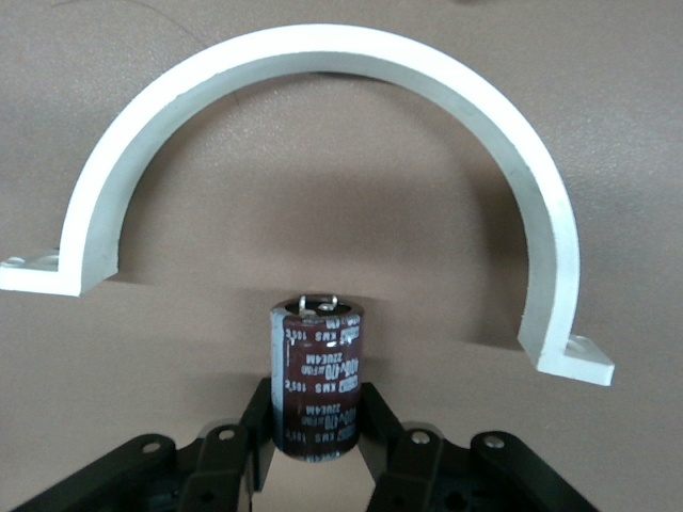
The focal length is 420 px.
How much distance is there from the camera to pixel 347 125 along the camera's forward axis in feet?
0.457

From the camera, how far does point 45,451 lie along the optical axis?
16.8 cm

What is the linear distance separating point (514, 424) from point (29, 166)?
20.6 centimetres

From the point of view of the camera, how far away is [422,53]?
113 millimetres

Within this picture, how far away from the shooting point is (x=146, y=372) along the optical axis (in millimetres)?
160

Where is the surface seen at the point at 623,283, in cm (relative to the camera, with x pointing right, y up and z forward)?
(10.5, -0.9, 15.5)

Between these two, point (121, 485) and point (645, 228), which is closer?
point (121, 485)

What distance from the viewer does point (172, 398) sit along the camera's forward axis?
16.3cm

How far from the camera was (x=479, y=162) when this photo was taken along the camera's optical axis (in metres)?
0.143

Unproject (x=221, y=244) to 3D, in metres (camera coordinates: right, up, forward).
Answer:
(-0.044, 0.006, 0.148)

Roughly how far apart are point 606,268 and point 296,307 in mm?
116

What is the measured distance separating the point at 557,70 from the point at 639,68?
28mm

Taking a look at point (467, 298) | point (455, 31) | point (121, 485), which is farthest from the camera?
point (467, 298)

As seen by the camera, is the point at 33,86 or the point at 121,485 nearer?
the point at 121,485

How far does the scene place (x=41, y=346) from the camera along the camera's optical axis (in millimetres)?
156

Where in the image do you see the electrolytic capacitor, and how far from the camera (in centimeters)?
(317,378), 12.2 centimeters

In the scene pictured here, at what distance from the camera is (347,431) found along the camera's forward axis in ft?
0.421

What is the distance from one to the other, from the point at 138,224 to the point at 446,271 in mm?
112
